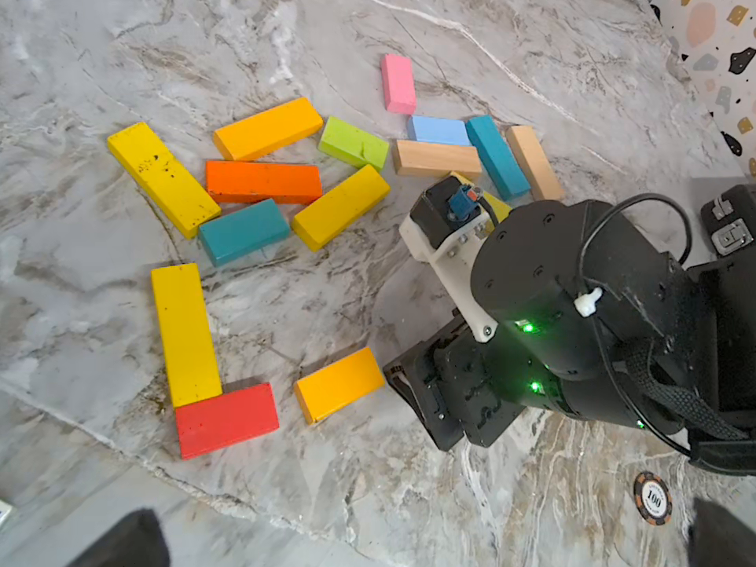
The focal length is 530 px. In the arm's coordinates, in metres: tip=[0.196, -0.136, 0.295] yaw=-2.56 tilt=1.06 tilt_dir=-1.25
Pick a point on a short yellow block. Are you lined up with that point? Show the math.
Short yellow block: pixel (336, 385)
Going straight down, the gripper lands at: (228, 559)
Error right in the image: about 0.054 m
Error up in the image: about 0.100 m
Image right, in the arm's axes = (cos(yaw), sin(yaw)) = (cos(-2.56), sin(-2.56)) = (-0.836, -0.549)
Image up, in the arm's axes = (-sin(yaw), cos(yaw)) = (0.549, -0.836)
Move = error right * image right + error up * image up = 0.054 * (-0.836, -0.549) + 0.100 * (0.549, -0.836) = (0.010, -0.113) m
Target = tip + move = (0.196, -0.136) + (0.010, -0.113) = (0.206, -0.249) m
Distance to move = sqrt(0.010^2 + (-0.113)^2) = 0.113 m
Lined up (within 0.02 m)? 0.113 >= 0.02, so no
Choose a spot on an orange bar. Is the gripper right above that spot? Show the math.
Orange bar: pixel (242, 183)
Going straight down, the gripper lands at: (228, 559)
Error right in the image: about -0.035 m, ignoring height (the point only appears right of the landing spot because of the viewpoint)
Error up in the image: about 0.237 m
Image right, in the arm's axes = (cos(yaw), sin(yaw)) = (cos(-2.56), sin(-2.56)) = (-0.836, -0.549)
Image up, in the arm's axes = (-sin(yaw), cos(yaw)) = (0.549, -0.836)
Move = error right * image right + error up * image up = -0.035 * (-0.836, -0.549) + 0.237 * (0.549, -0.836) = (0.159, -0.179) m
Target = tip + move = (0.196, -0.136) + (0.159, -0.179) = (0.355, -0.315) m
Distance to move = sqrt(0.159^2 + (-0.179)^2) = 0.239 m
Lined up (within 0.02 m)? 0.239 >= 0.02, so no
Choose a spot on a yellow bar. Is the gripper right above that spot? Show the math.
Yellow bar: pixel (284, 124)
Going straight down, the gripper lands at: (228, 559)
Error right in the image: about -0.011 m, ignoring height (the point only appears right of the landing spot because of the viewpoint)
Error up in the image: about 0.302 m
Image right, in the arm's axes = (cos(yaw), sin(yaw)) = (cos(-2.56), sin(-2.56)) = (-0.836, -0.549)
Image up, in the arm's axes = (-sin(yaw), cos(yaw)) = (0.549, -0.836)
Move = error right * image right + error up * image up = -0.011 * (-0.836, -0.549) + 0.302 * (0.549, -0.836) = (0.175, -0.246) m
Target = tip + move = (0.196, -0.136) + (0.175, -0.246) = (0.371, -0.382) m
Distance to move = sqrt(0.175^2 + (-0.246)^2) = 0.302 m
Lined up (within 0.02 m)? 0.302 >= 0.02, so no
